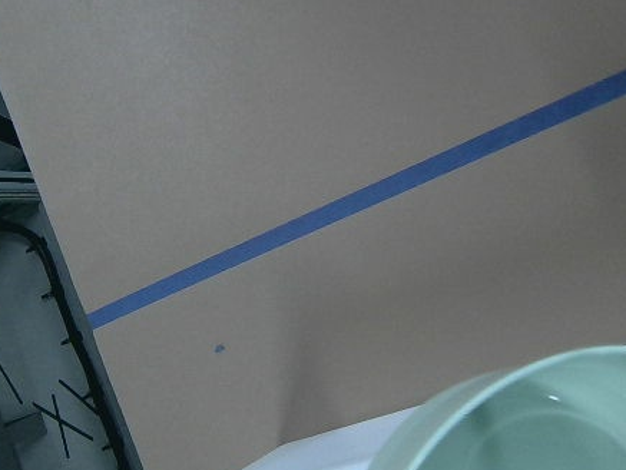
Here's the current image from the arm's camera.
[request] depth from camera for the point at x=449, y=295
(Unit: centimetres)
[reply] 32 centimetres.
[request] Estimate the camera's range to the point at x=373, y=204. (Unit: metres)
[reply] 0.33 metres.
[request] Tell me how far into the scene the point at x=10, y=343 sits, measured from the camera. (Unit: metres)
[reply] 1.37 metres.
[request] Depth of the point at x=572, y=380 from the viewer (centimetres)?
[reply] 22 centimetres.
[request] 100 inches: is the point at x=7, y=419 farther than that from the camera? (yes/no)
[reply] No.
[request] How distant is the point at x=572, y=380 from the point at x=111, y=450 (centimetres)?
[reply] 123 centimetres.
